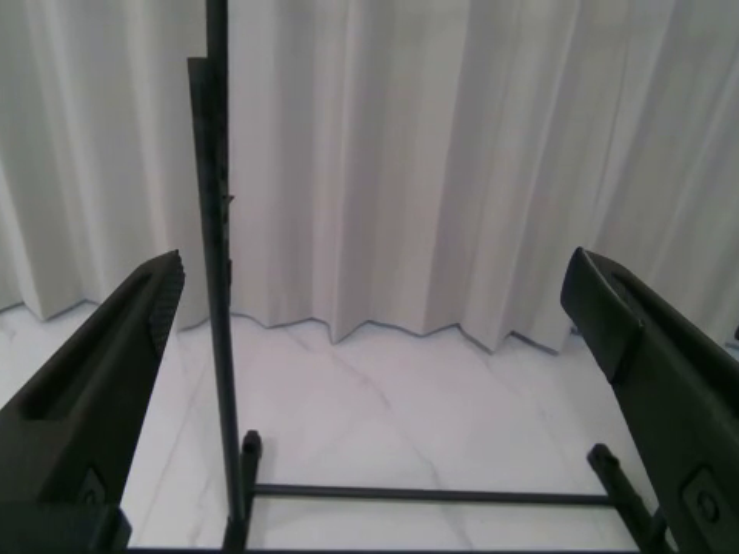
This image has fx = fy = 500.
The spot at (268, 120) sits 42.8 inches from the camera.
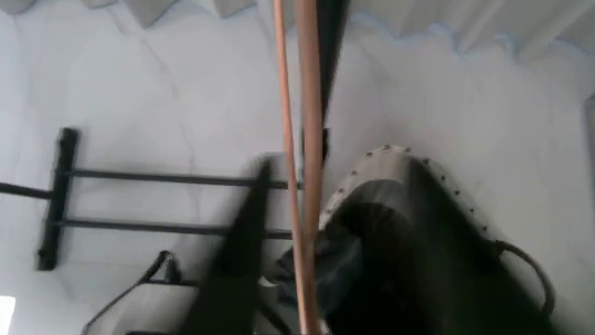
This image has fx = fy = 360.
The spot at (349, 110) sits 42.3 inches from the camera.
